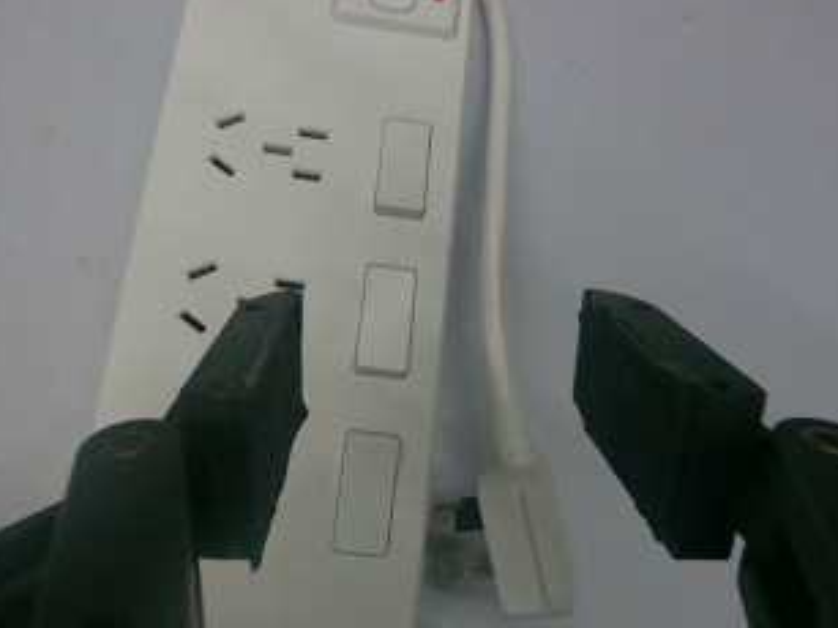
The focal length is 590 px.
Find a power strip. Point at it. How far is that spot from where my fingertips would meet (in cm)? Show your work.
Where the fingertips would meet: at (433, 345), depth ≈ 11.2 cm
Power strip: at (301, 195), depth ≈ 16.5 cm
Ahead = object depth - fingertip depth = 16.5 - 11.2 = 5.3 cm
Right of the fingertips ≈ -3.2 cm
Down from the fingertips ≈ -3.8 cm
Total distance = sqrt(ahead^2 + right^2 + down^2) = sqrt(5.3^2 + (-3.2)^2 + (-3.8)^2) = 7.3 cm
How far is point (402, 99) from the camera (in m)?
0.17
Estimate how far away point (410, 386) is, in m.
0.16
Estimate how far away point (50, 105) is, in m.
0.19
